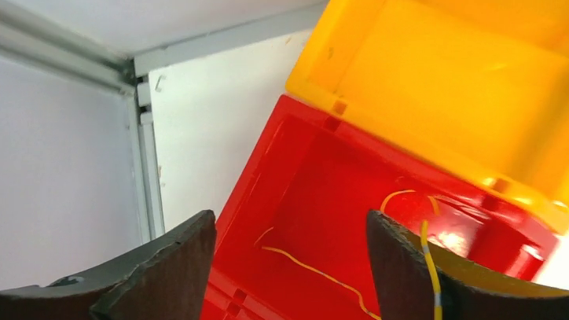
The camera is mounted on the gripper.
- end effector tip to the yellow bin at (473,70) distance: 183 millimeters.
